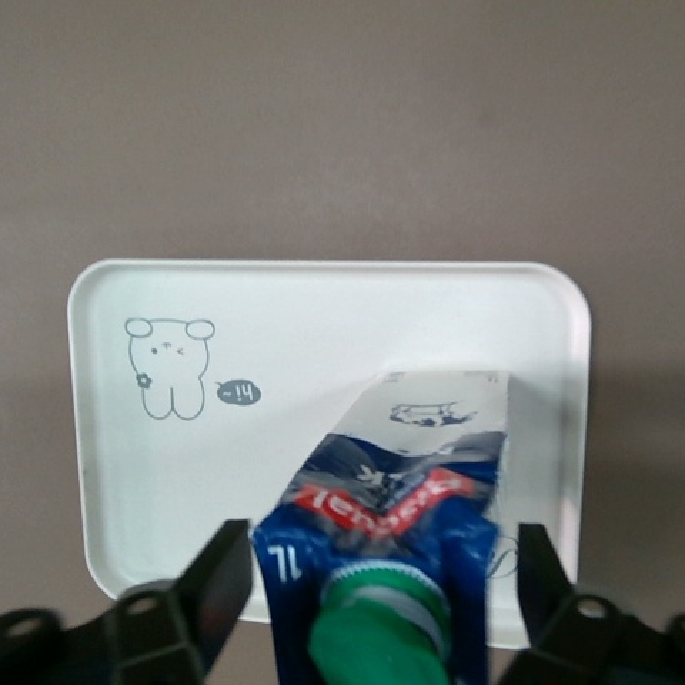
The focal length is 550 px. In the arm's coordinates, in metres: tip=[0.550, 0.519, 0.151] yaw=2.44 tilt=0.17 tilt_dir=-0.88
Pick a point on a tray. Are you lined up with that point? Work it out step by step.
Tray: at (271, 346)
Where the gripper would land: (389, 545)
Gap right in the picture ≈ -0.106 m
Gap up in the picture ≈ 0.045 m
Picture right, in the arm's axes = (cos(yaw), sin(yaw)) = (cos(2.44), sin(2.44)) = (-0.764, 0.645)
Picture up, in the arm's axes = (-sin(yaw), cos(yaw)) = (-0.645, -0.764)
Move = gap right × picture right + gap up × picture up = -0.106 × (-0.764, 0.645) + 0.045 × (-0.645, -0.764) = (0.052, -0.103) m
Target = tip + move = (0.550, 0.519) + (0.052, -0.103) = (0.602, 0.416) m
Distance to move = √(0.052² + (-0.103)²) = 0.115 m
Lined up (within 0.02 m)? 0.115 ≥ 0.02, so no
